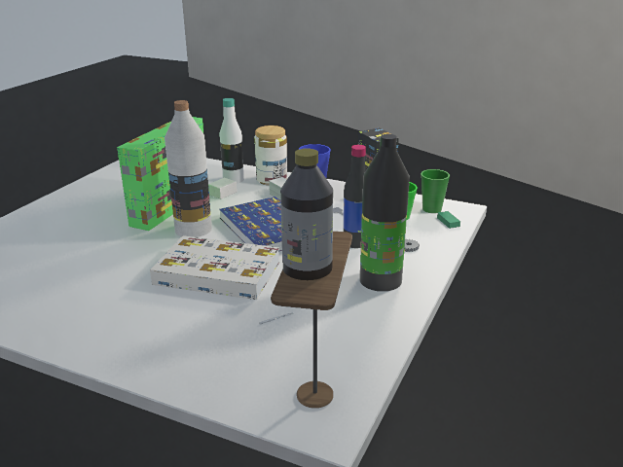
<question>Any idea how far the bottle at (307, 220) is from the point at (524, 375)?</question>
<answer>1.76 m</answer>
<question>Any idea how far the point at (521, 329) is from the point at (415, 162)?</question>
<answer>1.85 m</answer>
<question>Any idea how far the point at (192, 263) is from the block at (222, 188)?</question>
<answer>0.41 m</answer>
